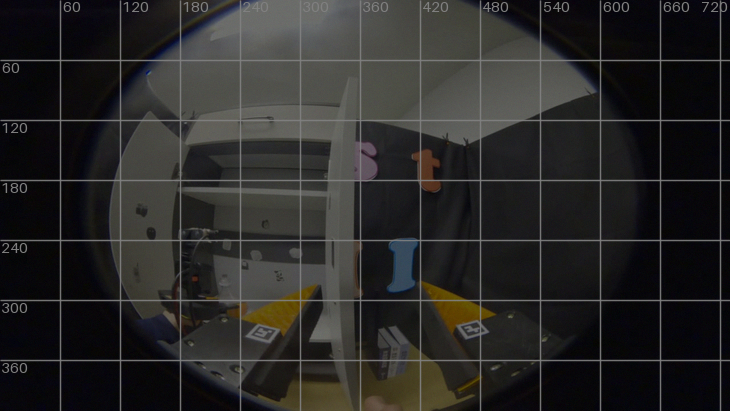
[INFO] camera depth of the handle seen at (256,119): 41 cm.
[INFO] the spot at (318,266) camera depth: 70 cm.
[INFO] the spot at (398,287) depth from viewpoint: 82 cm.
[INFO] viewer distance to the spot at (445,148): 99 cm.
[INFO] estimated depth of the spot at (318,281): 69 cm.
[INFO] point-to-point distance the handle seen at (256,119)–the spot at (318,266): 65 cm.
